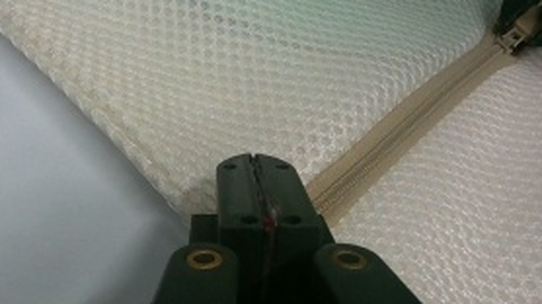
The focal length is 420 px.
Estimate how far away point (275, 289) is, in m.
0.08
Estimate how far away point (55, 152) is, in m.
0.12
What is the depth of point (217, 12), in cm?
14.9
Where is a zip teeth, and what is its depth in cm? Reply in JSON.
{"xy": [340, 184], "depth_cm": 10.9}
